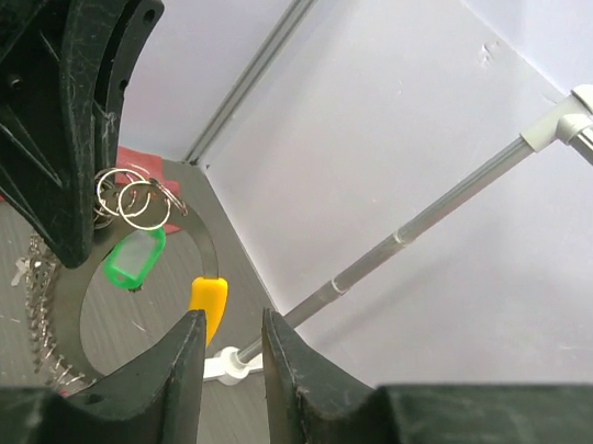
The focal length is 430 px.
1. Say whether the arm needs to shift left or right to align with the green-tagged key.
Left, that's it.
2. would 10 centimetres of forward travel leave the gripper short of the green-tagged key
no
